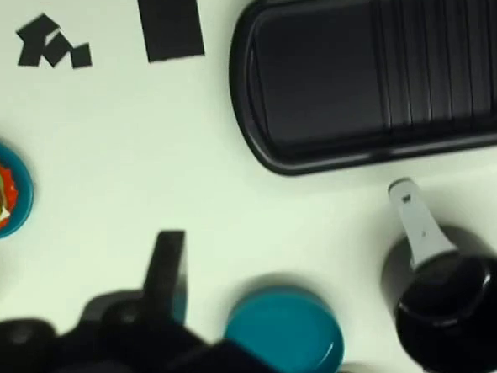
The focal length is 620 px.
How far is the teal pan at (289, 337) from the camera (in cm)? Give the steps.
True size ≈ 11.7 cm
Edge pixels: (240, 296), (342, 361)
Apparent size = √((342 − 240)² + (361 − 296)²) = 121 px
Depth = focal length × true size / apparent size = 620 × 11.7 / 121 = 60.0 cm
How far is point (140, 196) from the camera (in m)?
0.57
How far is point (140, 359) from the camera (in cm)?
10.3
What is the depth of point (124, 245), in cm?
58.3
